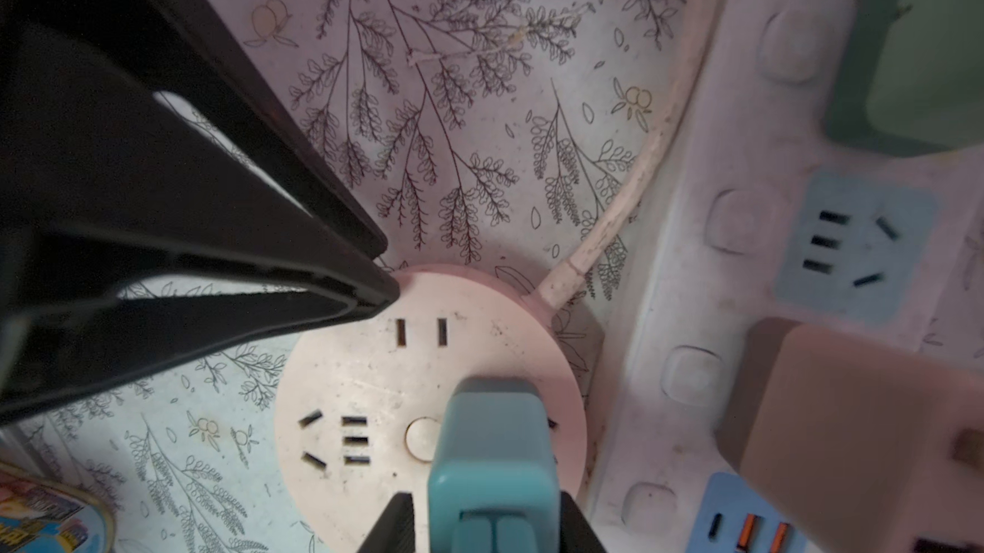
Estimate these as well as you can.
> Moving the round pink socket @ 368,382 and the teal plug @ 495,469 only sideways so that one eclipses the other as seen from the camera, which does the eclipsing, the round pink socket @ 368,382 or the teal plug @ 495,469?
a. the teal plug
b. the round pink socket
a. the teal plug
> If a cord tied at the lens exactly reached the round pink socket @ 368,382, would it be too short for the teal plug @ 495,469?
a. yes
b. no
b. no
